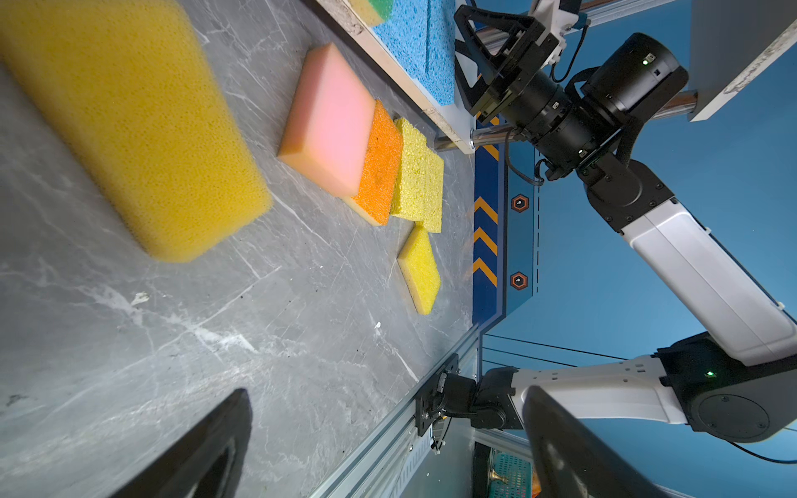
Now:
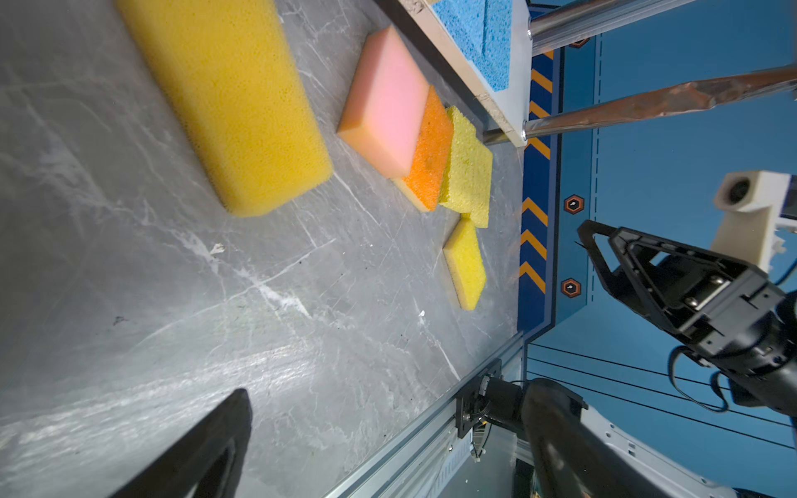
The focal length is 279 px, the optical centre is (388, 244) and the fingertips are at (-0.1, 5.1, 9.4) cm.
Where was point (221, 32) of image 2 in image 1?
[126, 66]
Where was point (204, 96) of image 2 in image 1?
[109, 139]
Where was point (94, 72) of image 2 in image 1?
out of view
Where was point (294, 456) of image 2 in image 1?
[244, 496]
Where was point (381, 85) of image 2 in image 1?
[323, 106]
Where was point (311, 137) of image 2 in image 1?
[244, 170]
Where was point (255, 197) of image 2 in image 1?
[181, 243]
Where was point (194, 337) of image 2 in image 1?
[116, 399]
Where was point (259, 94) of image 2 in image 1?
[179, 130]
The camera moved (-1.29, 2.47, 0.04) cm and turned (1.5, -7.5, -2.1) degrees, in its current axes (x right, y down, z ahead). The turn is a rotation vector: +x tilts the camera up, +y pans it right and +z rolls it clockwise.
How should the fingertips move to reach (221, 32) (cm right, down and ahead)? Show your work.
Match in image 1: (126, 66)
Lens distortion: small
Without the rotation = (126, 66) rotated by (-1.5, 7.5, 2.1) degrees = (196, 85)
Shift in y = 85 − 32 = 53 px
Pixels from centre = 85 − 244 = -159 px
Depth = (focal length × move down − pixels from centre × move ahead) / shift = (279 × 2.47 − (-159) × 0.04) / 53 = (689.13 − (-6.36)) / 53 = 695.49 / 53 = 13.1 cm
Right of the camera ≈ -7.8 cm
Down from the camera ≈ -9.3 cm
From the fingertips = (right, down, depth) − fingertips = (-7.8, -9.3, 13.1) − (-0.1, 5.1, 9.4) = (-7.7, -14.4, 3.7) cm
Between the fingers? no
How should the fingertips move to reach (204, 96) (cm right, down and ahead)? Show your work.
Match in image 1: (109, 139)
Lens distortion: small
Without the rotation = (109, 139) rotated by (-1.5, 7.5, 2.1) degrees = (179, 150)
Shift in y = 150 − 96 = 54 px
Pixels from centre = 150 − 244 = -94 px
Depth = (focal length × move down − pixels from centre × move ahead) / shift = (279 × 2.47 − (-94) × 0.04) / 54 = (689.13 − (-3.76)) / 54 = 692.89 / 54 = 12.8 cm
Right of the camera ≈ -8.4 cm
Down from the camera ≈ -6.4 cm
From the fingertips = (right, down, depth) − fingertips = (-8.4, -6.4, 12.8) − (-0.1, 5.1, 9.4) = (-8.3, -11.5, 3.4) cm
Between the fingers? no
